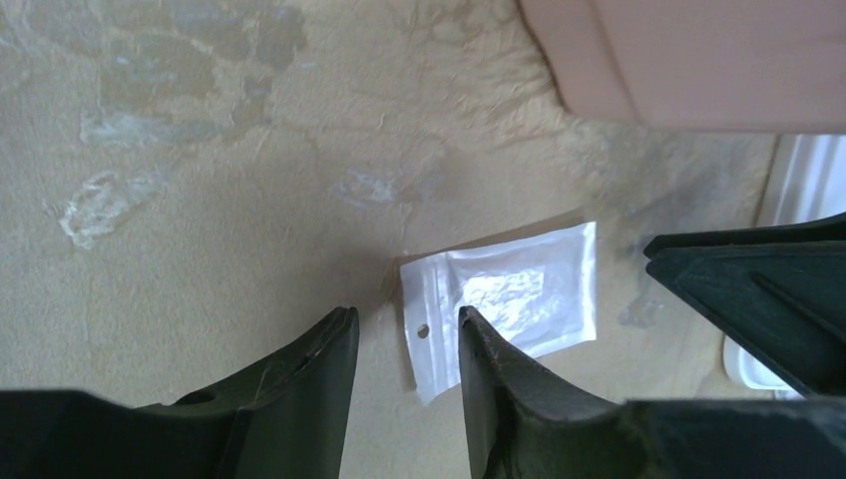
What is the current distance between the fingertips and the bag near (x=509, y=299)?
A: 6.1 cm
B: 12.3 cm
Answer: A: 6.1 cm
